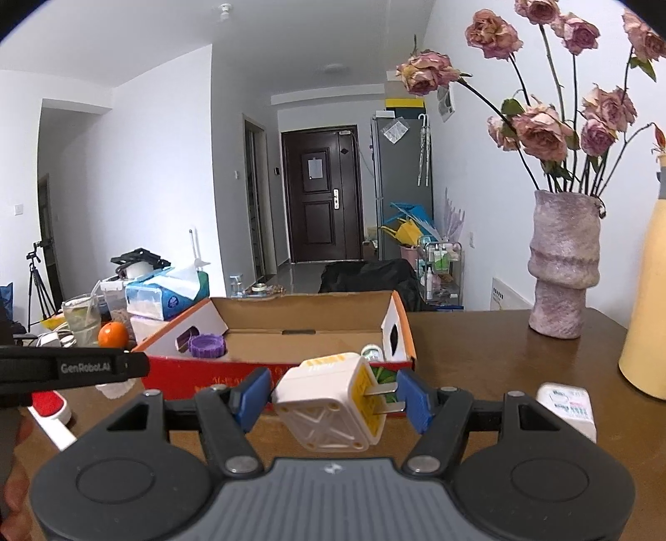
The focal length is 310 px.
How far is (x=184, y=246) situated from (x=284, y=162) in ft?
8.294

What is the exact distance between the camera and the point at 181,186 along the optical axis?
2.569m

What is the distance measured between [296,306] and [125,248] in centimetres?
325.9

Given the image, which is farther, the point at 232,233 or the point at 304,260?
the point at 304,260

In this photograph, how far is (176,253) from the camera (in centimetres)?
277.8

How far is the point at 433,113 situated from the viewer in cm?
235.0

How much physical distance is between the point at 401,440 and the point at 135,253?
56.4 centimetres

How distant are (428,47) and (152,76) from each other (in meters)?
2.795

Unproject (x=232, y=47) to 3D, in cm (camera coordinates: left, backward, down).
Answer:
(105.5, -227.7, -262.7)

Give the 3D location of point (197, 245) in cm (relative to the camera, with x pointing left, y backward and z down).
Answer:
(130.7, -272.4, -52.6)

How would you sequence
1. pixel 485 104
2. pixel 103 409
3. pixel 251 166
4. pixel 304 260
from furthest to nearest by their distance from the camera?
pixel 304 260, pixel 251 166, pixel 485 104, pixel 103 409

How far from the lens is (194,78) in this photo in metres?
2.215

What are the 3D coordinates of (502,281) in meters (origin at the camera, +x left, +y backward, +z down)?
(-0.787, -1.302, -0.087)

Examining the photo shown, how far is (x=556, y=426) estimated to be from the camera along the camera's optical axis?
0.203 ft

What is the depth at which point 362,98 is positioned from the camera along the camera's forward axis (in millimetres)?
4010

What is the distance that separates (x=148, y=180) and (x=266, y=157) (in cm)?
180.3

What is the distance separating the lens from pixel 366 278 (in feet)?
5.222

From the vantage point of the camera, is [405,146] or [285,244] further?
[285,244]

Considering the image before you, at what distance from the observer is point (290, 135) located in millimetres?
4373

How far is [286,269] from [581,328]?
4.293 m

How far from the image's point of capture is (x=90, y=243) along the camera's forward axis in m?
2.854

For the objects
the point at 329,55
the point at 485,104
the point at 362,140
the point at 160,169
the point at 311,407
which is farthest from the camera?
the point at 362,140

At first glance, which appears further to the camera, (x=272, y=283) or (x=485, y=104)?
(x=272, y=283)
